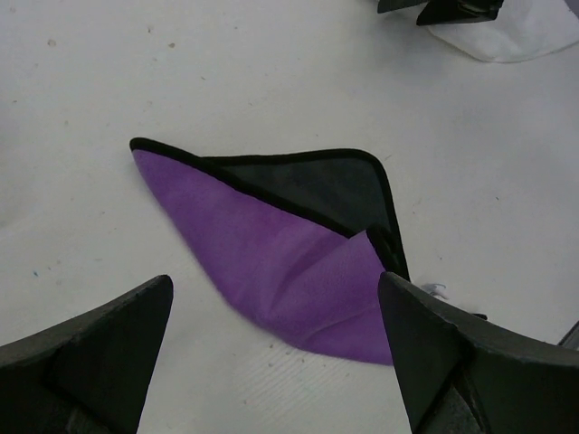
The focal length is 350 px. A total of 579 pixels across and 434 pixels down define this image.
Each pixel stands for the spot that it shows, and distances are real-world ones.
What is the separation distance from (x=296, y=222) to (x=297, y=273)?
49mm

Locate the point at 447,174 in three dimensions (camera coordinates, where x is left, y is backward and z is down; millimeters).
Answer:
(-172, -398, -52)

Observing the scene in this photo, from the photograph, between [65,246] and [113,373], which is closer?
[113,373]

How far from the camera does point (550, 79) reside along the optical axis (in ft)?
1.55

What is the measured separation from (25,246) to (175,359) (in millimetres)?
154

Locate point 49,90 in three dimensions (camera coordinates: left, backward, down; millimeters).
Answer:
(224, -318, -118)

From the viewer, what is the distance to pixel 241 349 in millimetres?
307

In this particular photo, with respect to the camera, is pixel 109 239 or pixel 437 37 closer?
pixel 109 239

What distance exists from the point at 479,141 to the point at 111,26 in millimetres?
420

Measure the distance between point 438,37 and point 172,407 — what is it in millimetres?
501

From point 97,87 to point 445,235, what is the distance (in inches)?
14.96

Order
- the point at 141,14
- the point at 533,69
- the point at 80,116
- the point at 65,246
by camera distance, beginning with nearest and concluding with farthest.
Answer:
the point at 65,246 < the point at 80,116 < the point at 141,14 < the point at 533,69

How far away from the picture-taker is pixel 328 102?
15.08 inches

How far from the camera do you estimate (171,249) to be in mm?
312

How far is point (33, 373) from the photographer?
0.07 metres

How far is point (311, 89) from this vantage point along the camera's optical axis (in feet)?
1.25

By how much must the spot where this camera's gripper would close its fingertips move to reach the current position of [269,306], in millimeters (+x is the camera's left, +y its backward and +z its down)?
(14, -145, 47)

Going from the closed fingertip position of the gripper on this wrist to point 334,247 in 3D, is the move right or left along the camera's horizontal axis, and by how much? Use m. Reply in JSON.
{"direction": "right", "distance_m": 0.046}

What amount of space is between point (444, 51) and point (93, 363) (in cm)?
49.1

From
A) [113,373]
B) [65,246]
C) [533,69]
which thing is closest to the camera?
[113,373]

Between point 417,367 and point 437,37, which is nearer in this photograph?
point 417,367

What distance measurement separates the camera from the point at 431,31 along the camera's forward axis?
1.392 feet

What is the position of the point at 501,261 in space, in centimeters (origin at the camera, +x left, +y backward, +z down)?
(-22.9, -38.9, 4.6)

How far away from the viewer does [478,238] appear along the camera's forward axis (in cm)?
38.9

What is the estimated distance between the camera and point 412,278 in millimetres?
359

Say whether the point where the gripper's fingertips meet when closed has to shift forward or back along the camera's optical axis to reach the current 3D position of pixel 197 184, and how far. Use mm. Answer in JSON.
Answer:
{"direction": "forward", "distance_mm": 148}

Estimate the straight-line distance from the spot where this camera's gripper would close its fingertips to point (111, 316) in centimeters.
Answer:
6.7
